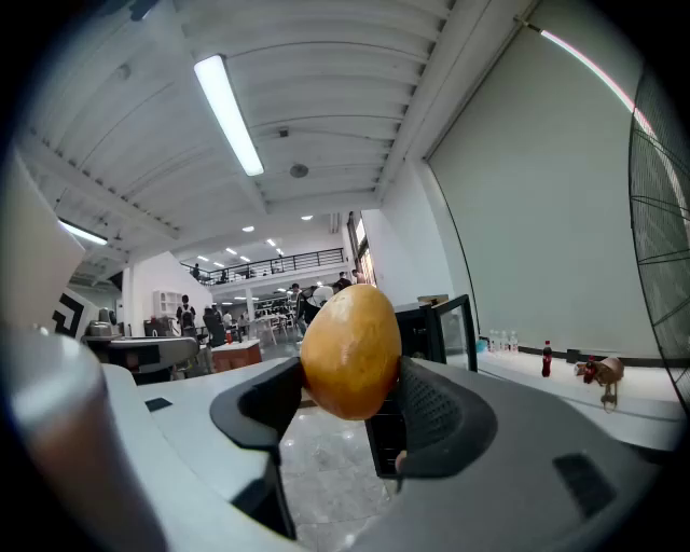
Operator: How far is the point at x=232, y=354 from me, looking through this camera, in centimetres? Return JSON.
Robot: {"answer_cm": 195.1}
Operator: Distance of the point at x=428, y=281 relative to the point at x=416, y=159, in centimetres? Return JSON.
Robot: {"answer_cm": 163.8}
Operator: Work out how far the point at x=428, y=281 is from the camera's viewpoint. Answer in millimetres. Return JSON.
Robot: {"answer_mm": 1947}
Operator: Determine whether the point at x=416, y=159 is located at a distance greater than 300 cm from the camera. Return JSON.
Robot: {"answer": false}
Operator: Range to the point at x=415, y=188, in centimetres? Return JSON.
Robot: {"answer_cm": 183.7}
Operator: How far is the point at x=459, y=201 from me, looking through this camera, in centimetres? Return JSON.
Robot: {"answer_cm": 147.8}
